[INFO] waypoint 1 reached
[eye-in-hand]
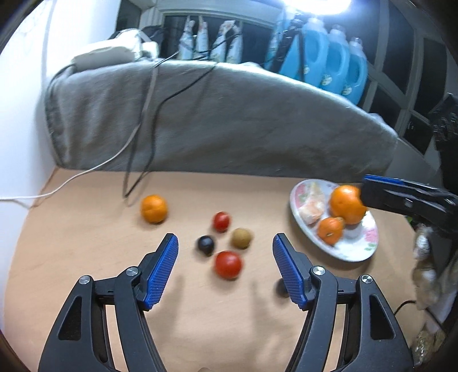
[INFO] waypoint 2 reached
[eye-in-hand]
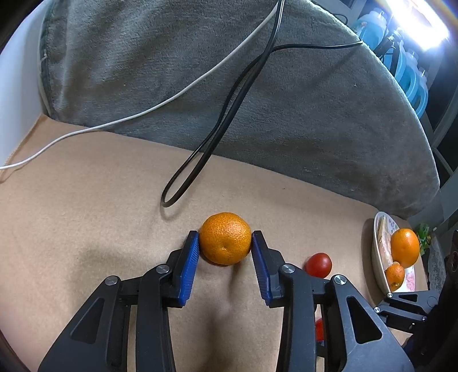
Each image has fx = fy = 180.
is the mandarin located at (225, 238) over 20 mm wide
Yes
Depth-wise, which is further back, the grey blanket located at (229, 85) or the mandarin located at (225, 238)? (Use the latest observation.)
grey blanket
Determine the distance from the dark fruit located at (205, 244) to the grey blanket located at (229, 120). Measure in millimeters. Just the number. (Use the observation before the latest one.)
181
